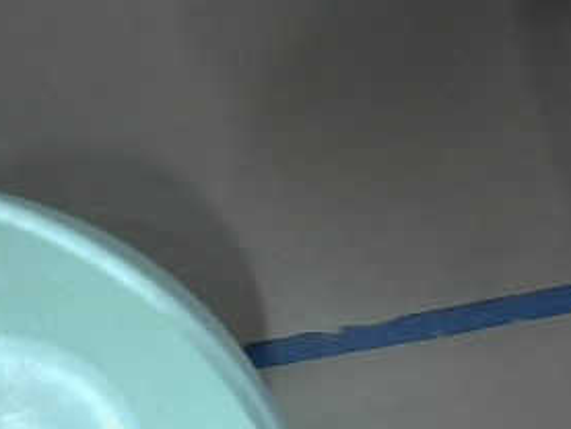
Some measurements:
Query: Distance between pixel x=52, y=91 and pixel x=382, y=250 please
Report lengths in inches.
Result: 5.2 inches
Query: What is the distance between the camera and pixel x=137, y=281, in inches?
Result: 6.3 inches
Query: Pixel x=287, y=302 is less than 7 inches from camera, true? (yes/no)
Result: no
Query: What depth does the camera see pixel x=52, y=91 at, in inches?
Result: 13.6 inches
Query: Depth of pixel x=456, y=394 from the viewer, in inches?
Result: 13.6 inches
